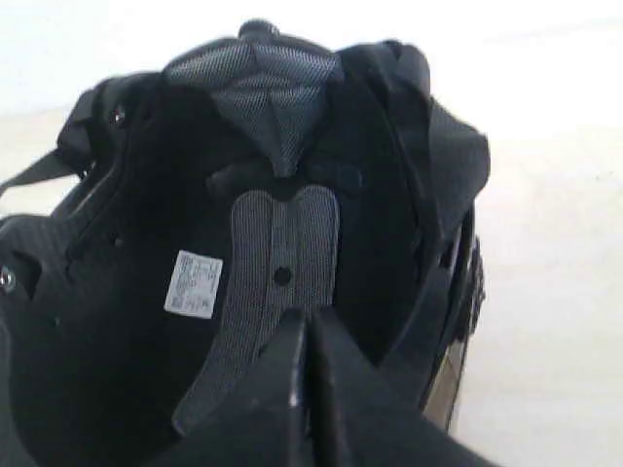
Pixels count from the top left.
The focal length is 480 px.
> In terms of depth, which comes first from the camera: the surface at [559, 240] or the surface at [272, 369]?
the surface at [272, 369]
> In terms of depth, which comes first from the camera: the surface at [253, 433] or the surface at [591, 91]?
the surface at [253, 433]
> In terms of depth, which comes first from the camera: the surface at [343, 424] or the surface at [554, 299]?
the surface at [343, 424]
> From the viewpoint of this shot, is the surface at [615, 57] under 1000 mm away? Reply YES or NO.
YES
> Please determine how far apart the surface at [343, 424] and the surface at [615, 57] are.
approximately 612 mm
